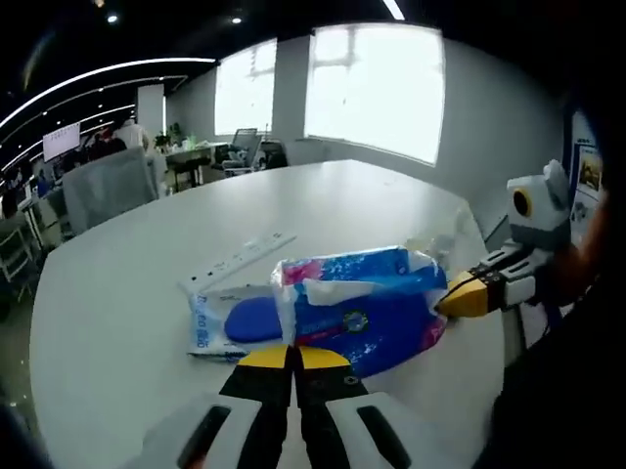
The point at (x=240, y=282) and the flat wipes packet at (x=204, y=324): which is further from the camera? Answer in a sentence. Comparing the point at (x=240, y=282) with the flat wipes packet at (x=204, y=324), the object at greater depth is the point at (x=240, y=282).
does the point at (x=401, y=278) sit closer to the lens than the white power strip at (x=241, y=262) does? yes
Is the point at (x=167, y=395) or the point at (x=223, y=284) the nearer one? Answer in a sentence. Of the point at (x=167, y=395) and the point at (x=223, y=284), the shallower in depth is the point at (x=167, y=395).
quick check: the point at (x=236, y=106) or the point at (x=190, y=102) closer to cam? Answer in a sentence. Comparing how far the point at (x=236, y=106) and the point at (x=190, y=102) are from the camera, the nearer is the point at (x=236, y=106).
